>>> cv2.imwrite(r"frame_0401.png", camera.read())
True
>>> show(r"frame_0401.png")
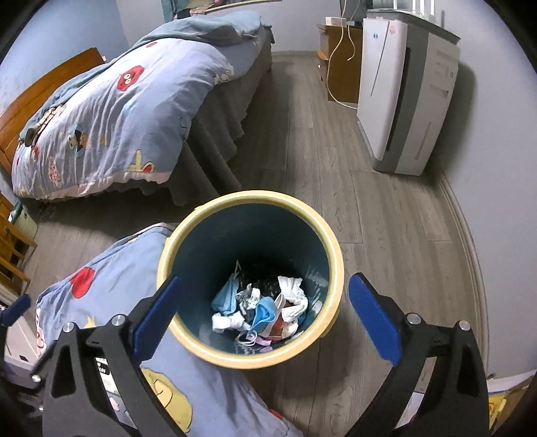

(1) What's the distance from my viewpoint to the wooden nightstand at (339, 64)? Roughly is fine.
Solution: about 85 centimeters
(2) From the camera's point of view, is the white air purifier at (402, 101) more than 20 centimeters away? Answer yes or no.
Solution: yes
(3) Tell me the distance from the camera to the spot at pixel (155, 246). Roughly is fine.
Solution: about 33 centimeters
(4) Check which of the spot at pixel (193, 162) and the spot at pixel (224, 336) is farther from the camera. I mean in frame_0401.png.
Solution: the spot at pixel (193, 162)
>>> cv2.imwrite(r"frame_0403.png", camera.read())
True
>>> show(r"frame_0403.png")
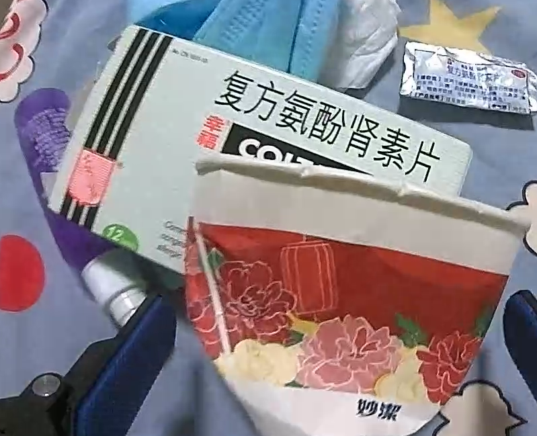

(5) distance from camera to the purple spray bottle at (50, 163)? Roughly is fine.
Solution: about 15 centimeters
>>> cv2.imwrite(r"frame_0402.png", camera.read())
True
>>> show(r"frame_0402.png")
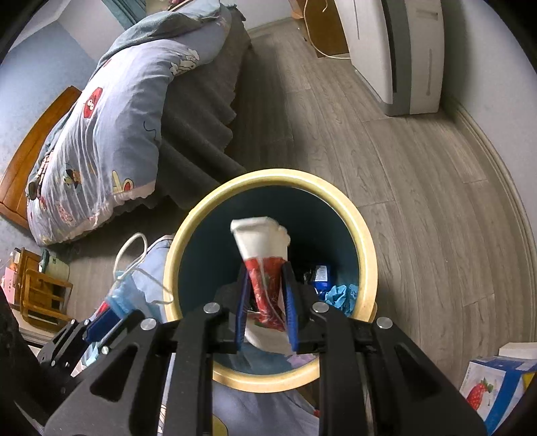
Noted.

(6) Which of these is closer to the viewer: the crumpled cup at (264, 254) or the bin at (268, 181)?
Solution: the crumpled cup
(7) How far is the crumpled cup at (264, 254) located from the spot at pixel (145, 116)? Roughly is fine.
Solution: about 28 centimeters
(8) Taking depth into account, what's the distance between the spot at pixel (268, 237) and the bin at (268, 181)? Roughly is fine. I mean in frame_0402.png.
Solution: about 17 centimeters
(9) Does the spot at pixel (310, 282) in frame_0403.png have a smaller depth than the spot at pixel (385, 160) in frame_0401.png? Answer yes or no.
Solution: yes
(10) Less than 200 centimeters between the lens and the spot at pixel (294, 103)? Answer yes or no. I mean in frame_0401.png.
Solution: yes
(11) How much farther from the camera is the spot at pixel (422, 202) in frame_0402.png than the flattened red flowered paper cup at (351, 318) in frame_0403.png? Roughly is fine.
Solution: 29 centimeters
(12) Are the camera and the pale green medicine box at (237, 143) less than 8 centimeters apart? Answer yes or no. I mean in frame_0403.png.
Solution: no
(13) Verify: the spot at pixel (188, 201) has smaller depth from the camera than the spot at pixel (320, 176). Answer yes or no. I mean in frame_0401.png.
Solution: yes
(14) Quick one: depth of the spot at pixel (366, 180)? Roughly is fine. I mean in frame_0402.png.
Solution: about 49 centimeters
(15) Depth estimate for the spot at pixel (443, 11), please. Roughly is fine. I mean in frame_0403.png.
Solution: about 16 centimeters
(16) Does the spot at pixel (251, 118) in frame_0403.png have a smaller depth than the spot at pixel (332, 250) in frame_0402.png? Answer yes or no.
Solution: yes
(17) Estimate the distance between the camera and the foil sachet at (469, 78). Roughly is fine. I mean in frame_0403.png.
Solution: about 14 centimeters
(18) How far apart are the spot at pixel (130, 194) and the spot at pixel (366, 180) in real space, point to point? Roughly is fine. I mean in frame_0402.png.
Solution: about 52 centimeters
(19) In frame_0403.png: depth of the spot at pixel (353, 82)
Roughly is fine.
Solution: about 16 centimeters
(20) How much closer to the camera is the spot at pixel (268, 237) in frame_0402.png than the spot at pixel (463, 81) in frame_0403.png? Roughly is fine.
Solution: 4 centimeters
